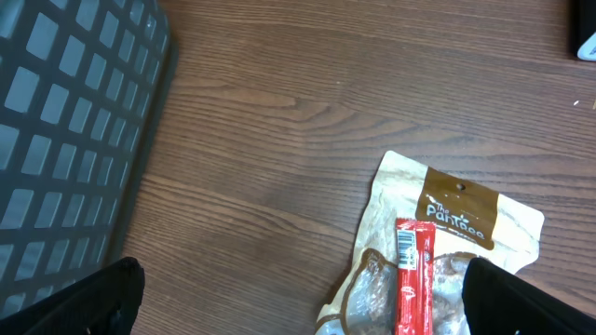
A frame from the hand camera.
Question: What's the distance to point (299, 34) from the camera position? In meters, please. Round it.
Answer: 0.35m from the camera.

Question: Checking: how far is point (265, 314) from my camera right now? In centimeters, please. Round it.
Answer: Depth: 30cm.

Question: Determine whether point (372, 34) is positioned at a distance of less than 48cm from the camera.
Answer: yes

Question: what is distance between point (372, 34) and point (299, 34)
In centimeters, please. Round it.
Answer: They're about 8cm apart.

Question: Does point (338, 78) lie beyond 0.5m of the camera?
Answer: no

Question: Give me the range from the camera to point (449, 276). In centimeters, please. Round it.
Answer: 26cm from the camera.

